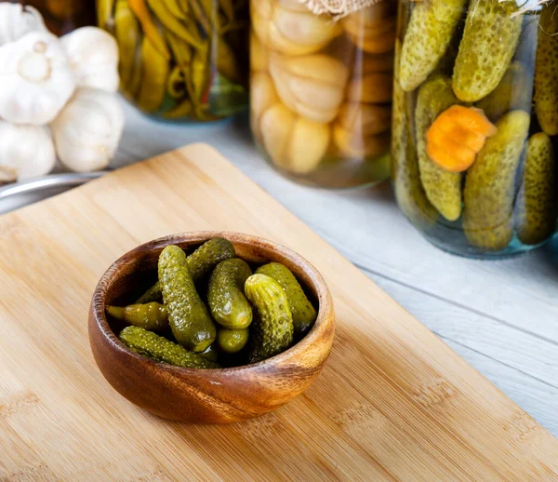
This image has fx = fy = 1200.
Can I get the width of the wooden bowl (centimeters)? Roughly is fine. 11
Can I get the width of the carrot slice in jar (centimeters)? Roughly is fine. 4
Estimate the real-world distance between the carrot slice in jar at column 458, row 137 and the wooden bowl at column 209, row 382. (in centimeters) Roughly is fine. 21
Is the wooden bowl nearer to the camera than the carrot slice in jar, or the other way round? wooden bowl
